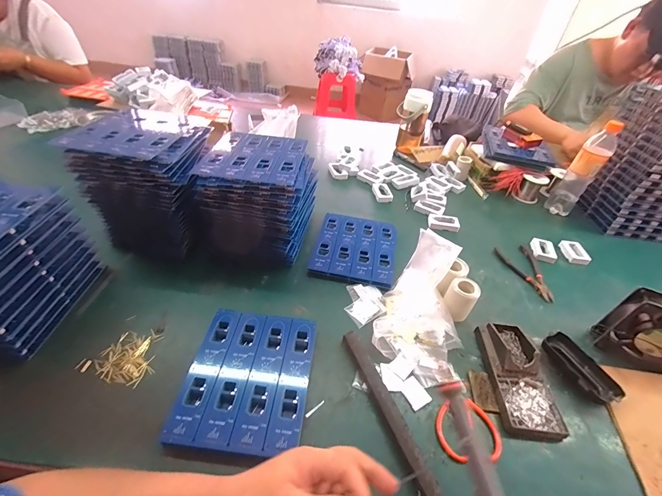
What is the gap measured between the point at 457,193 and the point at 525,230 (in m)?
0.20

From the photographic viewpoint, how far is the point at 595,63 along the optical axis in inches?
44.86

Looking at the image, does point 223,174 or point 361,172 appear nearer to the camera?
point 223,174

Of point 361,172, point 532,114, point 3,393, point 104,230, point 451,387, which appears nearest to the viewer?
point 451,387

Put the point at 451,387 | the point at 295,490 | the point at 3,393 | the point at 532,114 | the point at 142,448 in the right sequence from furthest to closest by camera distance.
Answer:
the point at 532,114
the point at 3,393
the point at 142,448
the point at 451,387
the point at 295,490

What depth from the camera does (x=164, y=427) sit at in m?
0.38

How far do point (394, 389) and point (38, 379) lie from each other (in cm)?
49.8

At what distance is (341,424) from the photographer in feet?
1.35

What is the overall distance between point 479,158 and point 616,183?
0.32 meters

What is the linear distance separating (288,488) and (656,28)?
144.1 cm

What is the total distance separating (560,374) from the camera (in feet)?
1.60

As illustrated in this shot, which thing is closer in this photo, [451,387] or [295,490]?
[295,490]

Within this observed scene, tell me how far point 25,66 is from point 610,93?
2.63 meters

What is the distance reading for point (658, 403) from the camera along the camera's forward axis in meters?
0.45

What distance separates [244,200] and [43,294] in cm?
32.5

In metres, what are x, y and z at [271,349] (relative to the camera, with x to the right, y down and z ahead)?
(-0.089, 0.151, 0.464)

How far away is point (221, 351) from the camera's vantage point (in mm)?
457

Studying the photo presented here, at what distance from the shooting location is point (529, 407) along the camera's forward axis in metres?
0.43

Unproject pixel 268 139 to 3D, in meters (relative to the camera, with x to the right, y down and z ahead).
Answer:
(-0.123, -0.215, 0.615)

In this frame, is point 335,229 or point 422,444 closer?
point 422,444

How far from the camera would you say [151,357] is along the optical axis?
46.2 centimetres

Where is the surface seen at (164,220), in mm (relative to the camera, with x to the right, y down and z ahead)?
(-301, -51, 562)

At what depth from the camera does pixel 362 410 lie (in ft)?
1.39
